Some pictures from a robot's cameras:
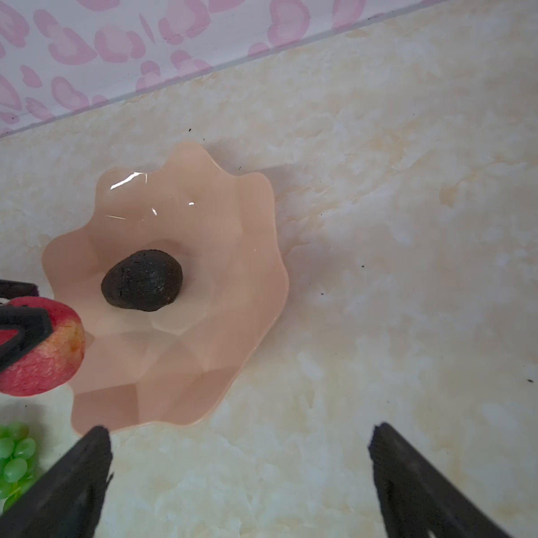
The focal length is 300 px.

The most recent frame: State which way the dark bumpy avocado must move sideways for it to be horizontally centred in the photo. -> Right
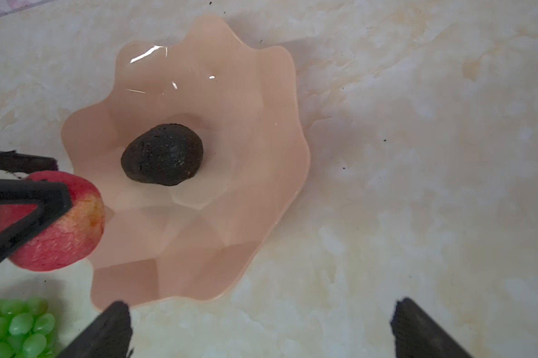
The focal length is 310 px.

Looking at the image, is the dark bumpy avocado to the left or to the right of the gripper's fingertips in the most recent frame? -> Left
